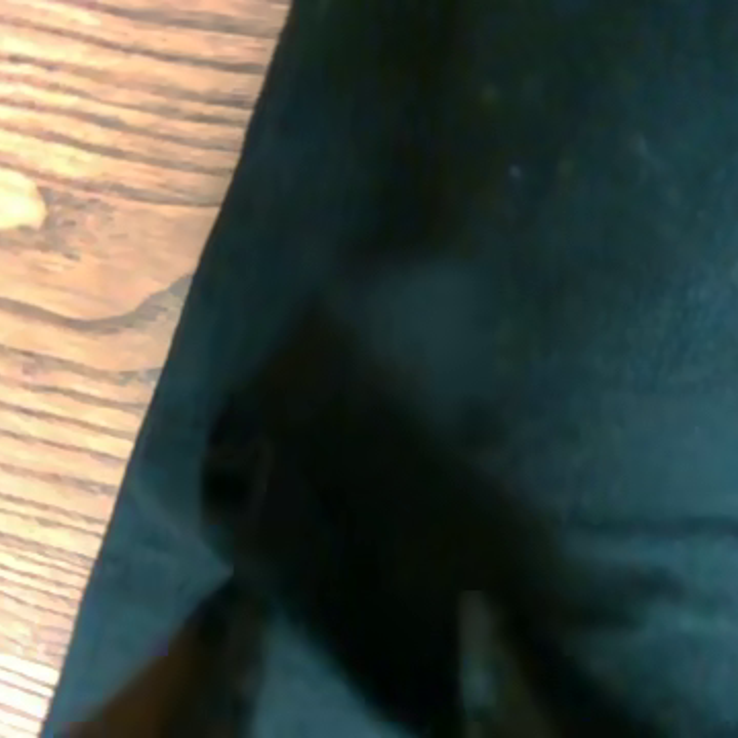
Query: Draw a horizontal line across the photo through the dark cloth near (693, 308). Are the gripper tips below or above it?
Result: below
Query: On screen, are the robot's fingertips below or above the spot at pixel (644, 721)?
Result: above
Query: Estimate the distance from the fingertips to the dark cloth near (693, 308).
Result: ~68 mm
